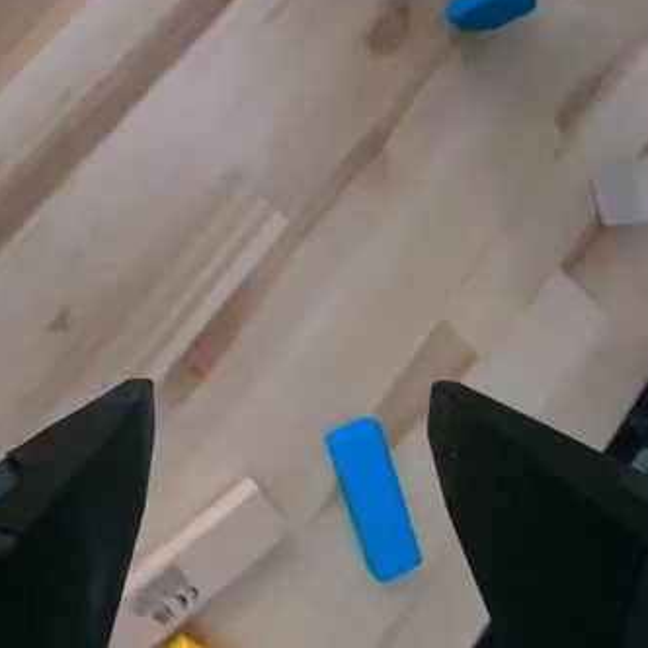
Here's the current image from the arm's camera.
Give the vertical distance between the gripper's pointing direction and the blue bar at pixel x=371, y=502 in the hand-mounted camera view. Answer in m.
0.139 meters down
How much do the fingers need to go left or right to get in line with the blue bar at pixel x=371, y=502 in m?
0.050 meters to the right
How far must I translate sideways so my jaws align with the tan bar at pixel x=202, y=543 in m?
0.031 meters to the left
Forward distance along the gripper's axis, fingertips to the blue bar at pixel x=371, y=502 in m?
~0.157 meters
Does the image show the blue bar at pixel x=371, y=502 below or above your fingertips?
below
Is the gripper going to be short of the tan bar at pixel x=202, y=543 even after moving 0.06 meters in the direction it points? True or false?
true
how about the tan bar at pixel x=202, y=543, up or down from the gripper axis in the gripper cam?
down
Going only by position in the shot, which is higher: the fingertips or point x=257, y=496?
the fingertips
